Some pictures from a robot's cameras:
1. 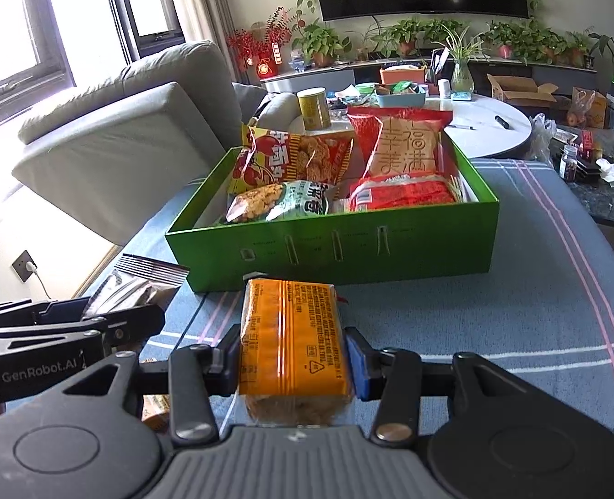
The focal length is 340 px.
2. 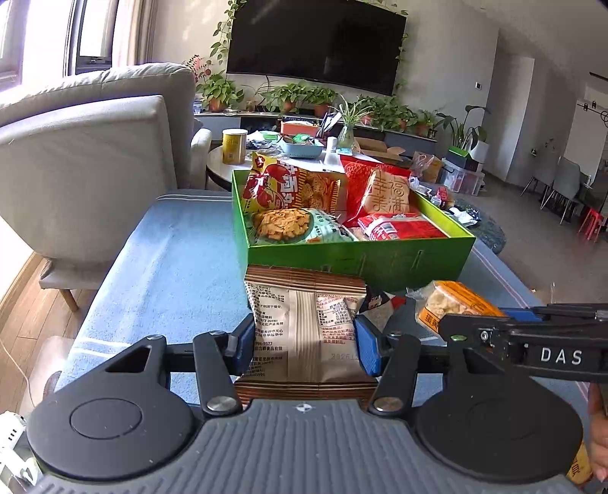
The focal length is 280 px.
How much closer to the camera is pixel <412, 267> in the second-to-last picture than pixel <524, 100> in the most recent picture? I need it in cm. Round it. 249
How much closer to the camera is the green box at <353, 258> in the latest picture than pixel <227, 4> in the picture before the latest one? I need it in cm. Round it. 180
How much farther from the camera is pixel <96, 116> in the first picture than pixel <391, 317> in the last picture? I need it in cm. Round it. 26
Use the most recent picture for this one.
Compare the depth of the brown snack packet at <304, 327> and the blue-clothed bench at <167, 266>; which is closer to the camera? brown snack packet
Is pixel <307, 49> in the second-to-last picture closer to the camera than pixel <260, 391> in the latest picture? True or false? false
